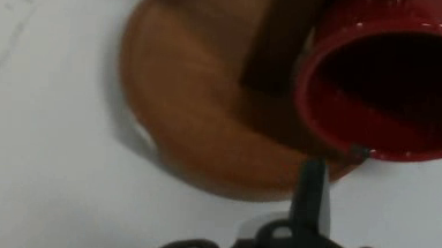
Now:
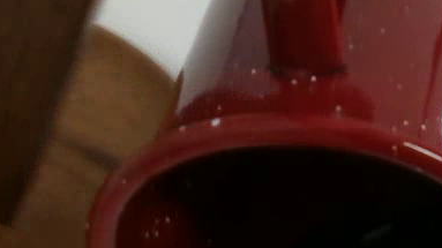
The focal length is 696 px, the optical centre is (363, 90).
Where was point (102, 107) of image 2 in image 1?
hidden
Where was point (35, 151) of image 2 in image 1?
[305, 55]
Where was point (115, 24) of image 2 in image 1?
out of view
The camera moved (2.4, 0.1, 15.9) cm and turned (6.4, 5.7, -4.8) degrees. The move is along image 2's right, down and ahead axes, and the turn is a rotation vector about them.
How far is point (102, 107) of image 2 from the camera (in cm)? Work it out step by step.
In image 1: hidden, so can't triangulate
Depth by eye ≈ 24.5 cm
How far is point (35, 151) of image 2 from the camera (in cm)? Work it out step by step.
In image 1: (305, 55)
Lens distortion: small
With the camera's turn undone = (305, 55) rotated by (-6.4, -5.7, 4.8) degrees = (234, 125)
Shift in x = 234 − 35 = 199 px
Pixels from centre = 234 − 363 = -129 px
Depth = (focal length × move right − pixels from centre × move ahead) / shift = (696 × 2.4 − (-129) × 15.9) / 199 = (1670.4 − (-2051.1)) / 199 = 3721.5 / 199 = 18.7 cm
